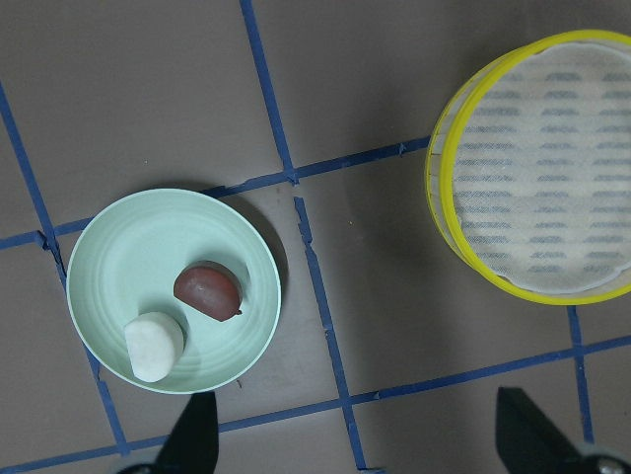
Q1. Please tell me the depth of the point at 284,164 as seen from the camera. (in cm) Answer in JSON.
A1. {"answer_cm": 43.2}

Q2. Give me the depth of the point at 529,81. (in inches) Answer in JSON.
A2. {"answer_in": 15.2}

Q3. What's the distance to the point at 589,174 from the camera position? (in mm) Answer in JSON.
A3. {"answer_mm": 407}

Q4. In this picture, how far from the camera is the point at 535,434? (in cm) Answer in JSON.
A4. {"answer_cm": 12.0}

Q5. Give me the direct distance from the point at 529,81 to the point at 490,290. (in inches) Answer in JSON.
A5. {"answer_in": 7.8}

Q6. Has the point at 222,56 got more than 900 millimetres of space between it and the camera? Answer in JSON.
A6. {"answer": false}

